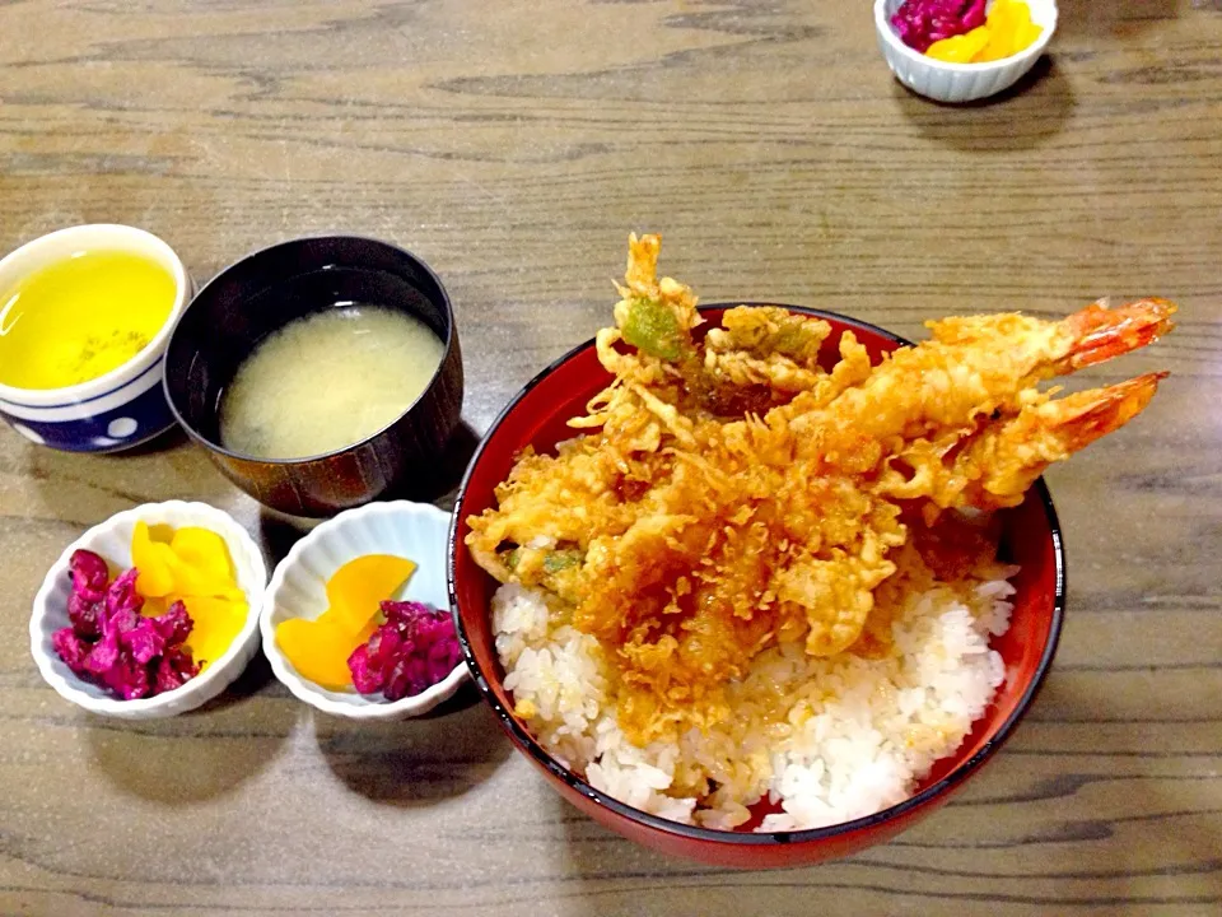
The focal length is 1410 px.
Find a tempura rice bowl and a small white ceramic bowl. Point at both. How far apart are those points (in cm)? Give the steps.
Tempura rice bowl: at (769, 820), depth ≈ 35.2 cm
Small white ceramic bowl: at (121, 559), depth ≈ 43.9 cm
Difference across the image ≈ 20.0 cm
Depth difference = 43.9 - 35.2 = 8.7 cm
Total distance = √(difference across the image² + depth difference²) = √(20.0² + 8.7²) = 21.8 cm
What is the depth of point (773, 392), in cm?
37.4
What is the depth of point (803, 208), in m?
0.52
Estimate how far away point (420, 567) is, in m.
0.44
